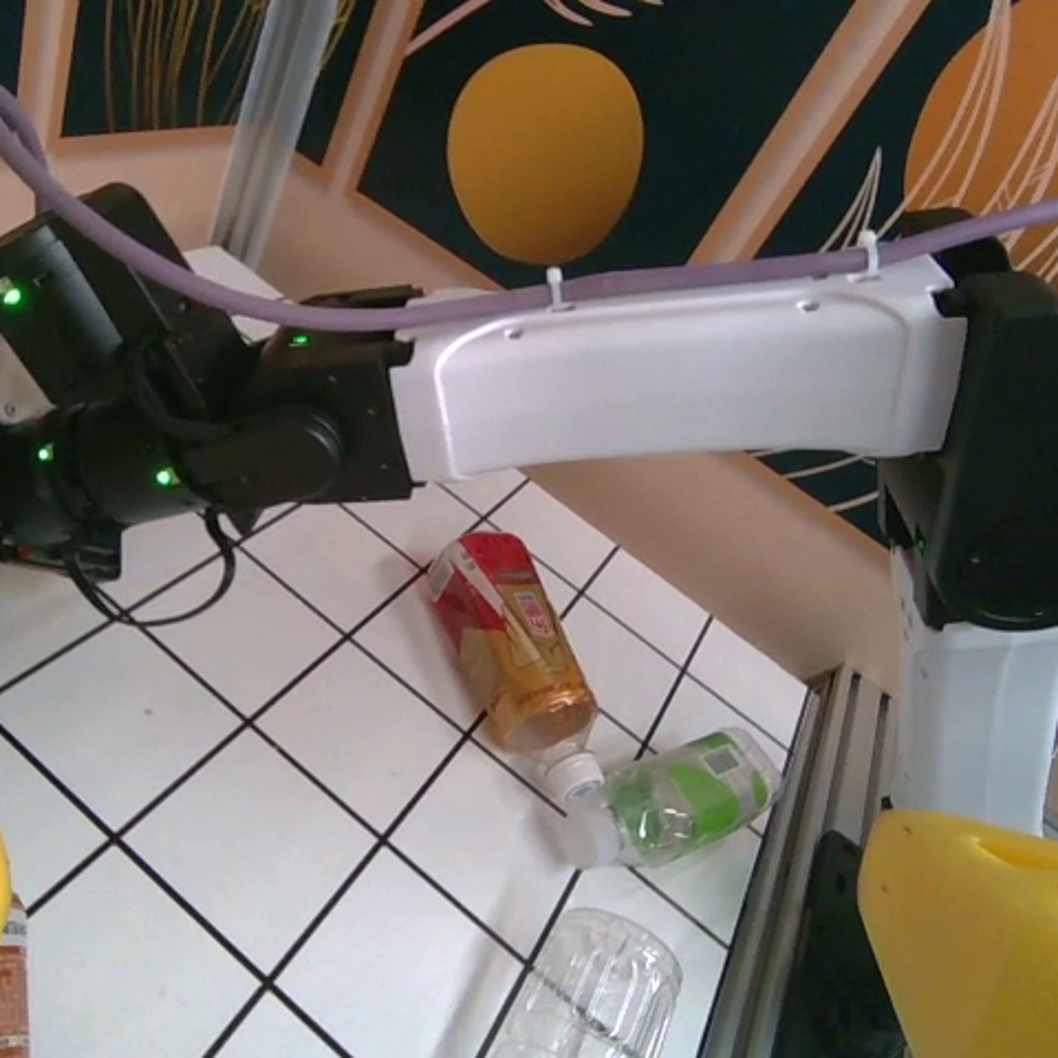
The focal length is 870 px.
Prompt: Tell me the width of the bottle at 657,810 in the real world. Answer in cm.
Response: 5.7

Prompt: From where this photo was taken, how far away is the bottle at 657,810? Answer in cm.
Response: 50.1

